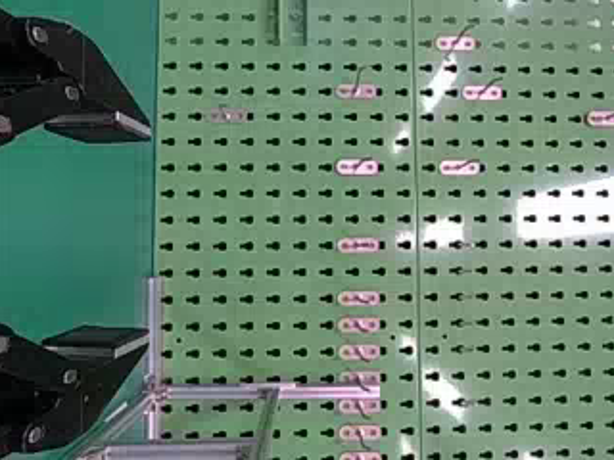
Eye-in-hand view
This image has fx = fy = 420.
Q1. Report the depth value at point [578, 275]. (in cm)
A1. Looks like 83.0 cm.

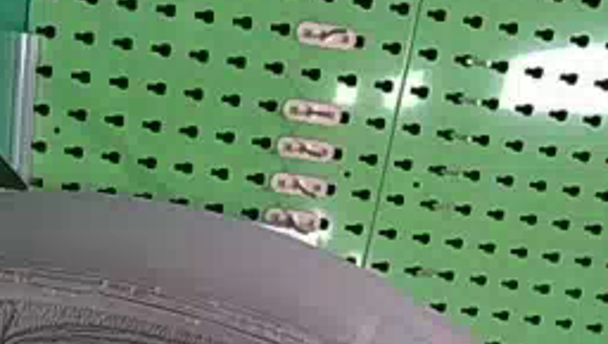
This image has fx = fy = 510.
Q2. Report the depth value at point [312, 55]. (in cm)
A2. Looks like 66.3 cm.

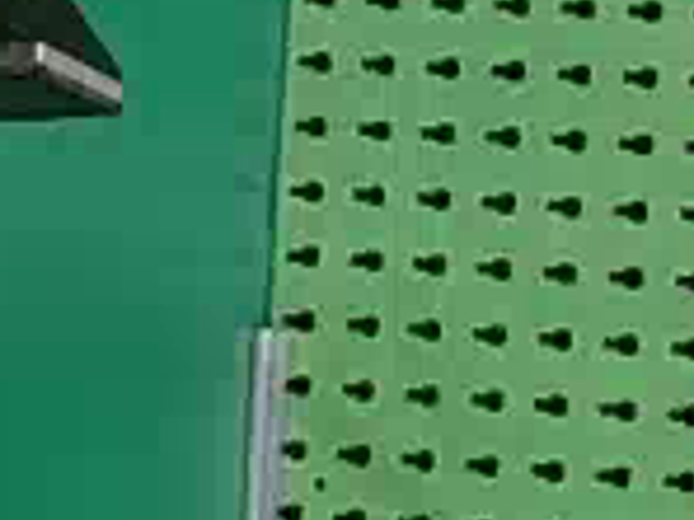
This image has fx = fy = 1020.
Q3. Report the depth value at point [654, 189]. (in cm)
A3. Looks like 77.5 cm.

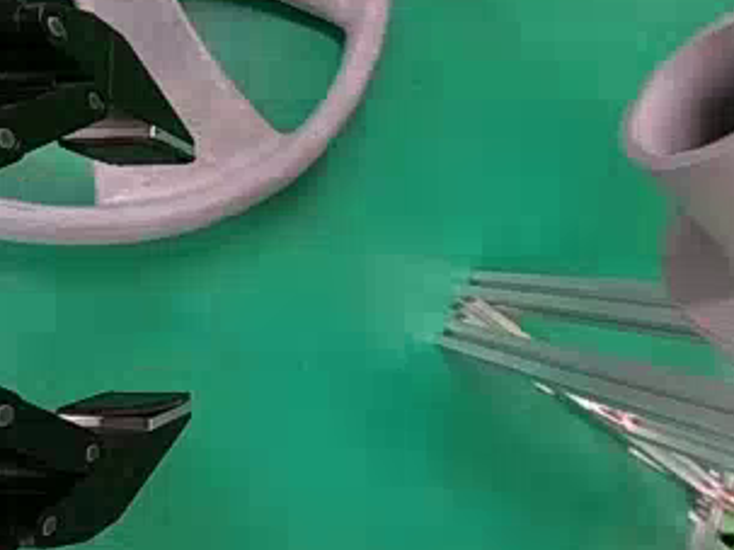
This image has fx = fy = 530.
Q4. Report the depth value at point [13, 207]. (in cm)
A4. Looks like 23.1 cm.

